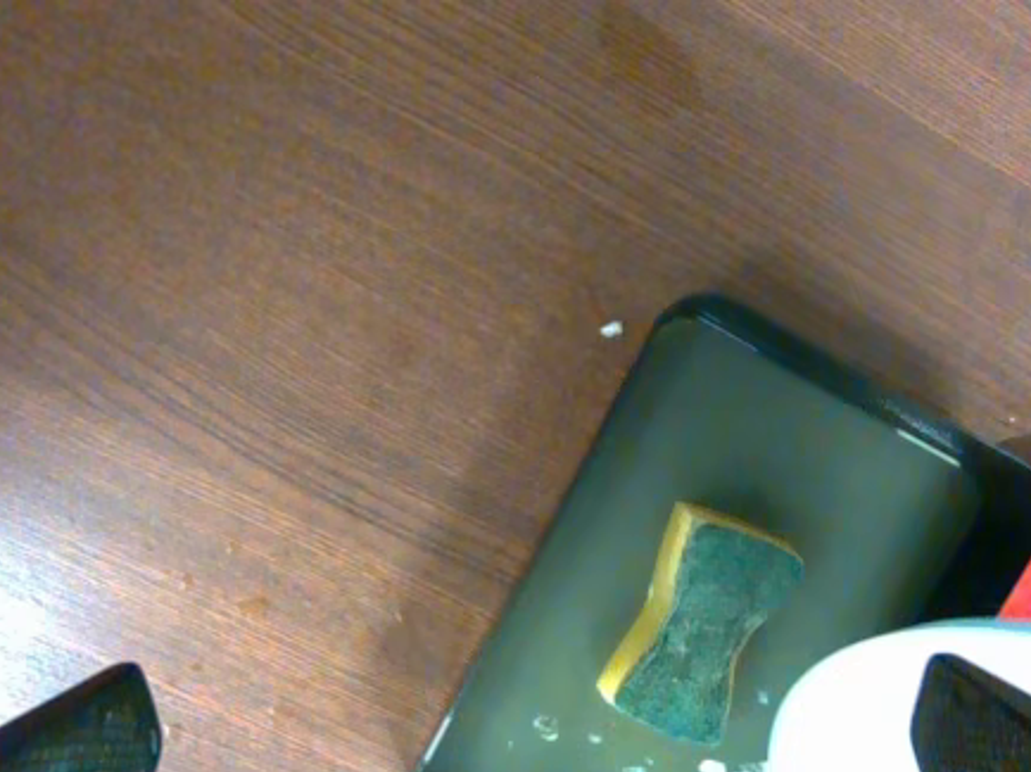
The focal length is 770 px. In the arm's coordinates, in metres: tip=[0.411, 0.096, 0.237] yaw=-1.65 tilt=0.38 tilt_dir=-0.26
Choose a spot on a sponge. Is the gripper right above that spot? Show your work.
Sponge: pixel (725, 578)
Where the gripper would land: (500, 460)
Offset right in the picture ≈ 0.094 m
Offset up in the picture ≈ -0.047 m
Picture right, in the arm's axes = (cos(yaw), sin(yaw)) = (cos(-1.65), sin(-1.65)) = (-0.079, -0.997)
Picture up, in the arm's axes = (-sin(yaw), cos(yaw)) = (0.997, -0.079)
Move = offset right * picture right + offset up * picture up = 0.094 * (-0.079, -0.997) + (-0.047) * (0.997, -0.079) = (-0.054, -0.090) m
Goal = tip + move = (0.411, 0.096) + (-0.054, -0.090) = (0.357, 0.006) m
Length of the move = sqrt((-0.054)^2 + (-0.090)^2) = 0.105 m
Lined up (within 0.02 m)? 0.105 >= 0.02, so no
